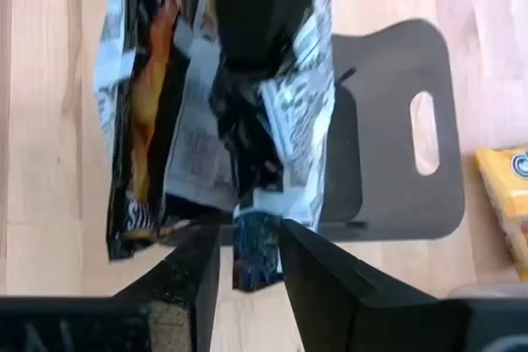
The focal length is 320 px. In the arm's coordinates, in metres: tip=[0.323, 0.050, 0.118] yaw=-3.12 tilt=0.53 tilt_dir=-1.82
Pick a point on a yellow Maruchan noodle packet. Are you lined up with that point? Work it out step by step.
Yellow Maruchan noodle packet: at (504, 164)
Spot straight below the gripper: (246, 231)
Offset right in the picture ≈ 0.259 m
Offset up in the picture ≈ 0.055 m
Picture right, in the arm's axes = (cos(yaw), sin(yaw)) = (cos(-3.12), sin(-3.12)) = (-1.000, -0.022)
Picture up, in the arm's axes = (-sin(yaw), cos(yaw)) = (0.022, -1.000)
Move = offset right · picture right + offset up · picture up = 0.259 · (-1.000, -0.022) + 0.055 · (0.022, -1.000) = (-0.258, -0.061) m
New position = tip + move = (0.323, 0.050) + (-0.258, -0.061) = (0.065, -0.011) m
Length of the move = √((-0.258)² + (-0.061)²) = 0.265 m
Lined up (within 0.02 m)? 0.265 ≥ 0.02, so no
